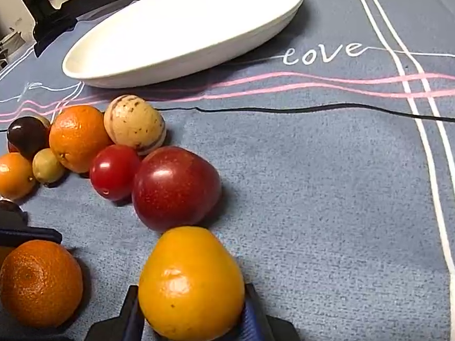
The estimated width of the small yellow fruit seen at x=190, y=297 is 36 millimetres.
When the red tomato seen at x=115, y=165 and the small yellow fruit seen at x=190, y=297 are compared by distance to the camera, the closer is the small yellow fruit.
